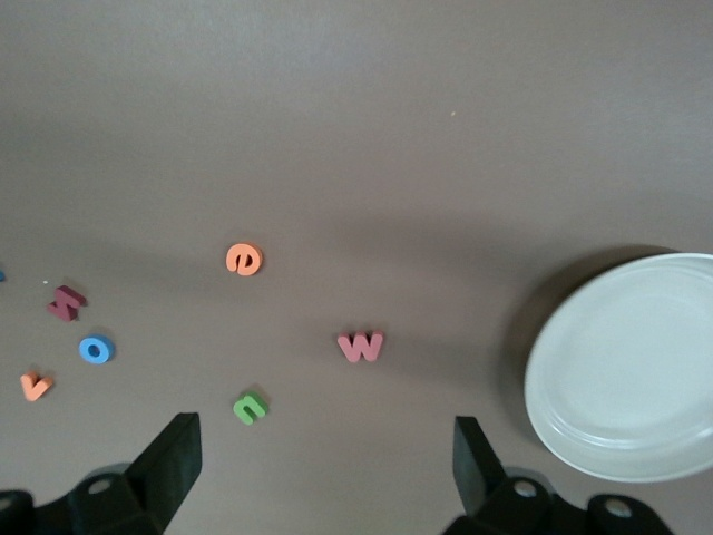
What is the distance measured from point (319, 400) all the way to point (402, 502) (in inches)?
5.26

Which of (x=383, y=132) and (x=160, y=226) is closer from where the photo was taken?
(x=383, y=132)

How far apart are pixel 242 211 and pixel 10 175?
0.581 feet

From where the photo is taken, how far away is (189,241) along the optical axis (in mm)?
333

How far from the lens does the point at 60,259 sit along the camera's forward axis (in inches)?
13.44

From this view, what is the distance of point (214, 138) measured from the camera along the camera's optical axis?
30.7 cm

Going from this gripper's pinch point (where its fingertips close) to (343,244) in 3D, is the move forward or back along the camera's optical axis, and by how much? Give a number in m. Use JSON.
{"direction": "forward", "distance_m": 0.164}

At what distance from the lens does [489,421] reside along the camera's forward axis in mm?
371

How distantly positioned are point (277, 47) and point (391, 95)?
0.270 feet

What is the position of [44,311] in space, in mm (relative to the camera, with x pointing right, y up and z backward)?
(-264, -35, -357)

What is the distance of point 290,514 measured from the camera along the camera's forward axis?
415 mm

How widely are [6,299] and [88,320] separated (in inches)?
2.73

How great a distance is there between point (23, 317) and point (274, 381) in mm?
217

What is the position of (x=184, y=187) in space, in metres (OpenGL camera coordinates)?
(-0.130, 0.061, -0.319)

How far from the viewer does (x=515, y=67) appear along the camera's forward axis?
28.4cm

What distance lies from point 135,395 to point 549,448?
1.171 ft

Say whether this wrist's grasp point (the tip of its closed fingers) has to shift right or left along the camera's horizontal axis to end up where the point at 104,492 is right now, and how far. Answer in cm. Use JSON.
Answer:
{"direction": "left", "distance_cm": 4.9}

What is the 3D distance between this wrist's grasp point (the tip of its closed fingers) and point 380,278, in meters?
0.181

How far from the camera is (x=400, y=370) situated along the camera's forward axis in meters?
0.360

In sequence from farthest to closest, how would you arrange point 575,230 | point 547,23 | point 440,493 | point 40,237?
point 440,493 > point 40,237 > point 575,230 > point 547,23

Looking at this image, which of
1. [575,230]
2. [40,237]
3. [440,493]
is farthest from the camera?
[440,493]

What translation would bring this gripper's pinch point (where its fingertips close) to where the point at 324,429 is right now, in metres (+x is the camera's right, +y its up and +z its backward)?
(-0.020, -0.083, -0.218)

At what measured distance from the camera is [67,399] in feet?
1.259

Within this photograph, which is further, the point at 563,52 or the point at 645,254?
the point at 645,254

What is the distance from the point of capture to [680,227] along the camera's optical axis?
1.022ft

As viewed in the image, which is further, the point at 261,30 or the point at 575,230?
the point at 575,230

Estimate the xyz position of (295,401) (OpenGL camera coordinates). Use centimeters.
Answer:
(-5.5, -11.5, -37.4)
